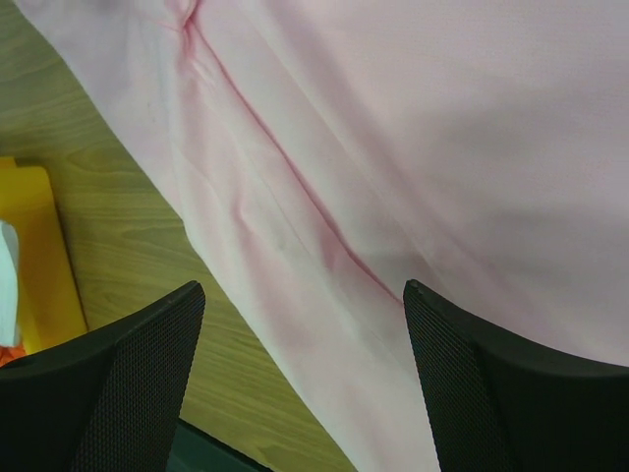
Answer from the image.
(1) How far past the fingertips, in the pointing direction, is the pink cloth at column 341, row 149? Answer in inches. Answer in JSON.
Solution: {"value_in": 2.9}
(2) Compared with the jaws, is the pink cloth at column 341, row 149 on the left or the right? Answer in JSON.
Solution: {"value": "right"}
